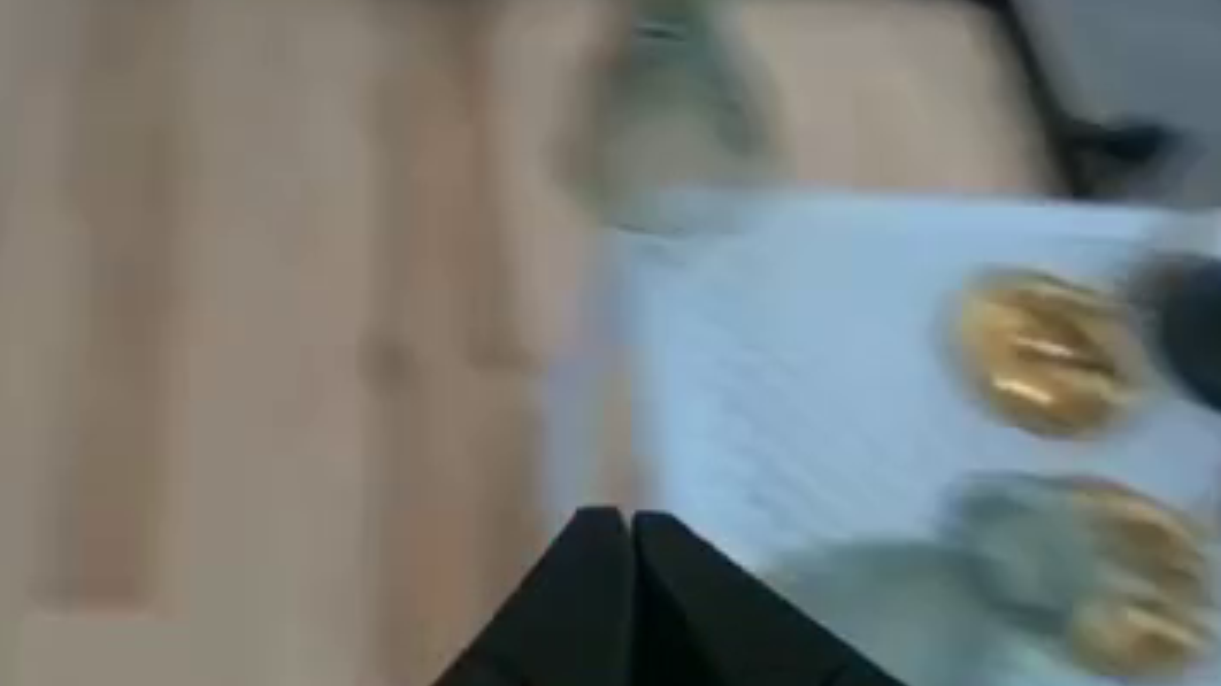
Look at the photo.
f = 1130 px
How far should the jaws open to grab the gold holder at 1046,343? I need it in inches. 2.7
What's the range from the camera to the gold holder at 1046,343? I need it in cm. 38.3
